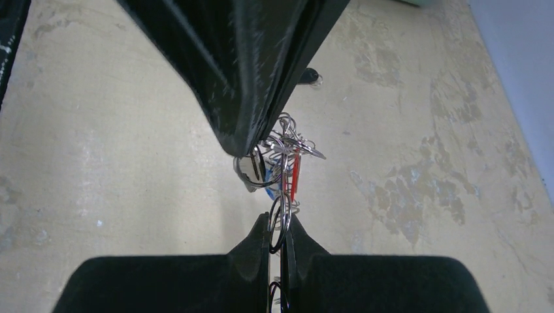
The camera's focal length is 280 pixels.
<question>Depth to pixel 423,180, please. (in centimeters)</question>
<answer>37.9 cm</answer>
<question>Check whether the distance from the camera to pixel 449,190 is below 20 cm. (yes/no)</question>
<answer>No</answer>
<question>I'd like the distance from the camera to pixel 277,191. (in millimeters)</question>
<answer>125 mm</answer>
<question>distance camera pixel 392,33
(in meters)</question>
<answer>0.470 m</answer>
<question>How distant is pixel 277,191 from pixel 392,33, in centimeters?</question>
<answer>45.3 cm</answer>
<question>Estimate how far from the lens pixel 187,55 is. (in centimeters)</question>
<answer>7.9 cm</answer>
